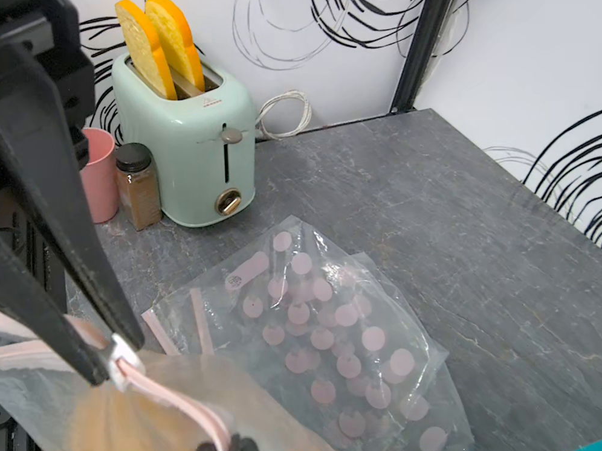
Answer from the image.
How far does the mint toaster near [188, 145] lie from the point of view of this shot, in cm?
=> 44.7 cm
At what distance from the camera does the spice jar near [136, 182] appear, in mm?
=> 476 mm
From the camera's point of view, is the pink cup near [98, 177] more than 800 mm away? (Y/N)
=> N
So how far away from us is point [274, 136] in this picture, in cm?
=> 72.0 cm
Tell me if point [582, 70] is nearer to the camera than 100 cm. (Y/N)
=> Y
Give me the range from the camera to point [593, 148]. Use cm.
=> 64.1 cm
